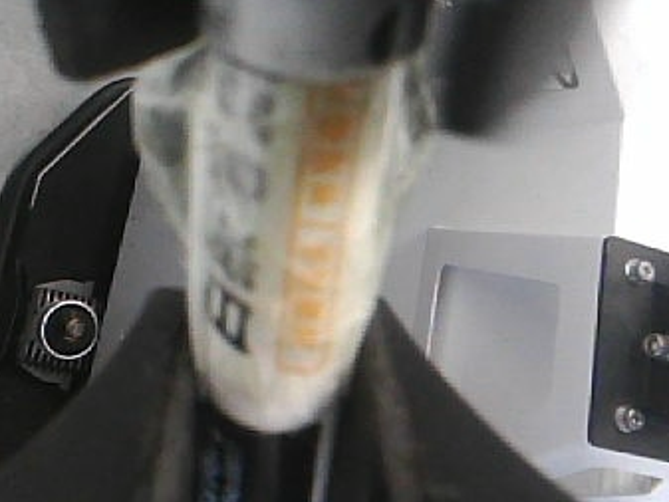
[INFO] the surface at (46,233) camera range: 922 millimetres.
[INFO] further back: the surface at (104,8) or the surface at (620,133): The surface at (620,133).
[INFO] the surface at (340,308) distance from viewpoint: 95 millimetres.
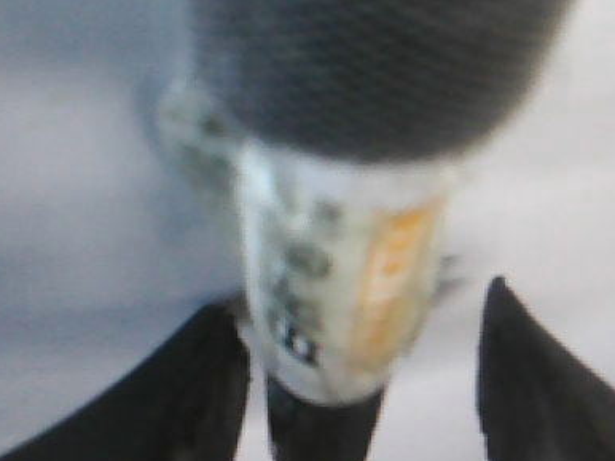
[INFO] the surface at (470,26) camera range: 77 millimetres.
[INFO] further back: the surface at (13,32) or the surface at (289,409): The surface at (289,409).
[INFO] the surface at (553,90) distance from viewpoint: 98 millimetres.
